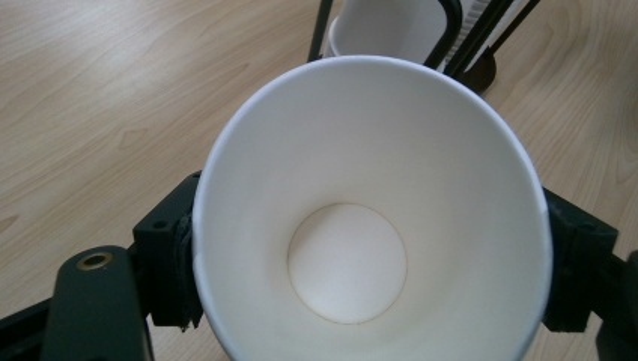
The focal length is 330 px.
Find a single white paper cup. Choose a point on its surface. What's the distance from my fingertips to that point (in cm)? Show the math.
Where the fingertips would meet: pixel (348, 199), depth ≈ 11.2 cm
Single white paper cup: pixel (369, 226), depth ≈ 13.6 cm
Forward = object depth - fingertip depth = 13.6 - 11.2 = 2.4 cm
Right of the fingertips ≈ 1.1 cm
Down from the fingertips ≈ 1.3 cm
Straight-line distance = √(forward² + right² + down²) = √(2.4² + 1.1² + 1.3²) = 2.9 cm
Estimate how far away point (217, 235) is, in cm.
7.5
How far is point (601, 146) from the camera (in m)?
0.285
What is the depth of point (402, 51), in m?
0.171
